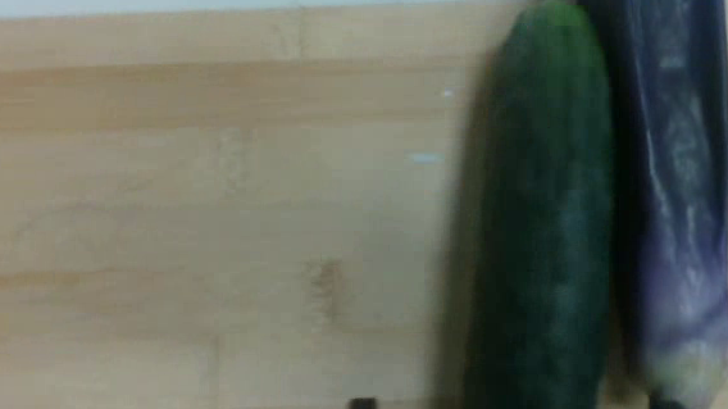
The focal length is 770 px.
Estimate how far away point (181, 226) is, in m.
0.264
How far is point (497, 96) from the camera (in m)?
0.255
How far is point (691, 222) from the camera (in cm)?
22.8
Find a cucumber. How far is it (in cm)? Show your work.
Position in the image: (538, 327)
Edge pixels: (476, 270), (609, 280)
Apparent size = √((609 - 476)² + (280 - 270)²) = 133 px
Actual size ≈ 3.9 cm
Depth = focal length × actual size / apparent size = 770 × 3.9 / 133 = 22.6 cm
